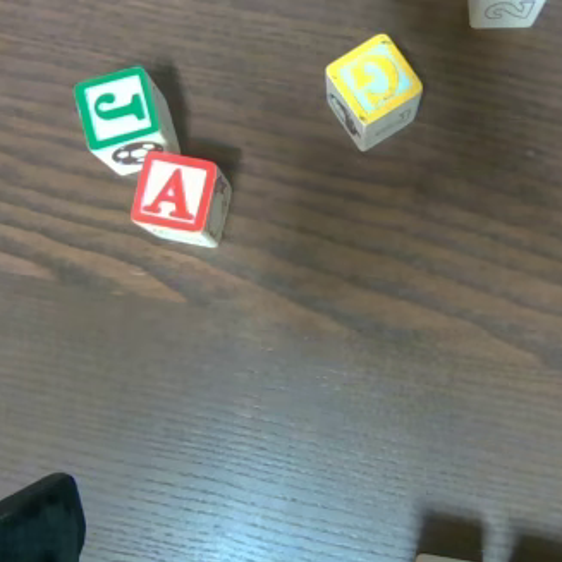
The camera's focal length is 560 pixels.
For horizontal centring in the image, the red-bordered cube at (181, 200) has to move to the right.
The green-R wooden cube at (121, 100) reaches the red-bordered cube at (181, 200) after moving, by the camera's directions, 1.0 inches right, 1.6 inches down and 0.1 inches back.
